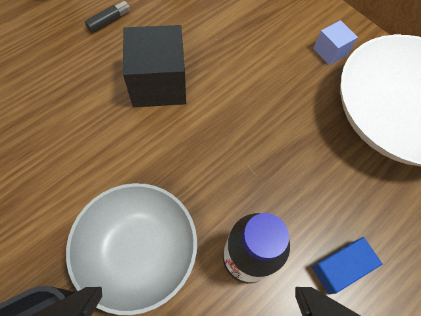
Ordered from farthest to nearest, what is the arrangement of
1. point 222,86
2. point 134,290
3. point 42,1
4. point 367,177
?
point 42,1 > point 222,86 > point 367,177 > point 134,290

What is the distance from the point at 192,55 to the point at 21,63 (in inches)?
7.62

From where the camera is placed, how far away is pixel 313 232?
33.8 centimetres

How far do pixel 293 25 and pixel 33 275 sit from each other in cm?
39.4

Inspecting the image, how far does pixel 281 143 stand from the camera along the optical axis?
0.375 meters

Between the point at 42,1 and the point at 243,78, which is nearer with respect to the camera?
the point at 243,78

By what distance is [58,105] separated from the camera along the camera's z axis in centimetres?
38.4

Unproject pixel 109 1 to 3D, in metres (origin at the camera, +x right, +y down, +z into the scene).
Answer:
(-0.126, -0.197, 0.448)

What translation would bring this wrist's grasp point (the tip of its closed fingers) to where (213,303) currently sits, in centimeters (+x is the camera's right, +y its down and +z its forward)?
(0.8, 7.0, 16.0)

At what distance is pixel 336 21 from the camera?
44.8cm

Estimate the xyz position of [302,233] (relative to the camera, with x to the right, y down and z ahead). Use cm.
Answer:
(8.8, 7.1, 33.7)

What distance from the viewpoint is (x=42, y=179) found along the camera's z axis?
0.349 meters

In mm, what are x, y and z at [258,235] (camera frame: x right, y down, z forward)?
(32, 52, 238)

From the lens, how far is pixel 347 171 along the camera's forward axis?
0.365m

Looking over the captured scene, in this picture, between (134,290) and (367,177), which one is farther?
(367,177)

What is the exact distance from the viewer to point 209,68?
1.350ft

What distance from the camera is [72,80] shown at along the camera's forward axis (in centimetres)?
39.7

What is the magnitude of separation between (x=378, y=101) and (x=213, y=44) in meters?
0.199

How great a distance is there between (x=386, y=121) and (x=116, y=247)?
1.011 feet

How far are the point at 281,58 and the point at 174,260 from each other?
0.260m

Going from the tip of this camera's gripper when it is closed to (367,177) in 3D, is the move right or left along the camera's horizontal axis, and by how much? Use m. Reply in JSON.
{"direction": "right", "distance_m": 0.165}

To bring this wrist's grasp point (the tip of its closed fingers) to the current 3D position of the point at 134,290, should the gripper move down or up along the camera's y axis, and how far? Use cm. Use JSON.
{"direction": "down", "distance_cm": 5.7}

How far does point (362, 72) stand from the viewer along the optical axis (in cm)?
39.4

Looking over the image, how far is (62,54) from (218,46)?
0.182 meters

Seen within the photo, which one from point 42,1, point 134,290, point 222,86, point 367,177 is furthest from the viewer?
point 42,1

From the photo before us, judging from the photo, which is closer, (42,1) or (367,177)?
(367,177)

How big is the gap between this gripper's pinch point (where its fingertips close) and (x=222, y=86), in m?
0.288
